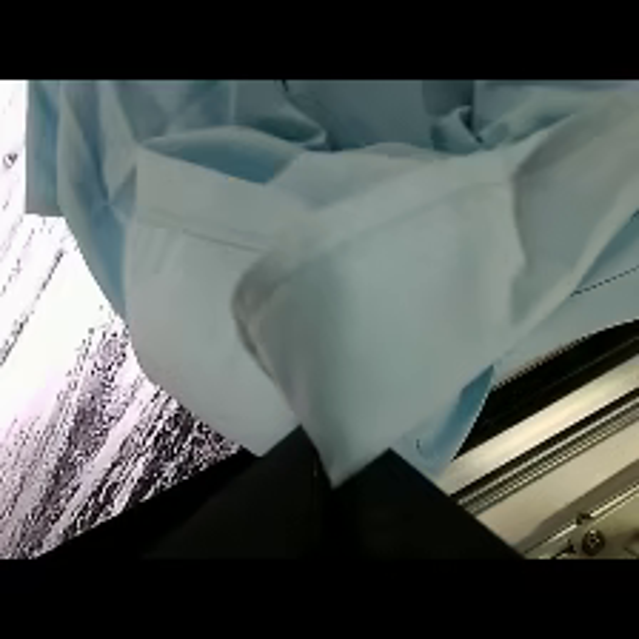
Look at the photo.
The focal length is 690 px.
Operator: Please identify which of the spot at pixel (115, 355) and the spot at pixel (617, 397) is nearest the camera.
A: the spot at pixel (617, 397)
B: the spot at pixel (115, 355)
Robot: B
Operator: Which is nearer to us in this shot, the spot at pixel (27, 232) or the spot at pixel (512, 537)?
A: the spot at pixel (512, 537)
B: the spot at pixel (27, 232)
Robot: B
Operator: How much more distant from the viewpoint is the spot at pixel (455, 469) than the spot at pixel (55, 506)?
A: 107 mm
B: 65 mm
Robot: B
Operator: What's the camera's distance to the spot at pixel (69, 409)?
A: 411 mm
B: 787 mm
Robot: A
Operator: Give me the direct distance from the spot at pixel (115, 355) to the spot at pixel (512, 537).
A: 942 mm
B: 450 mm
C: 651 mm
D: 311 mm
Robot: D
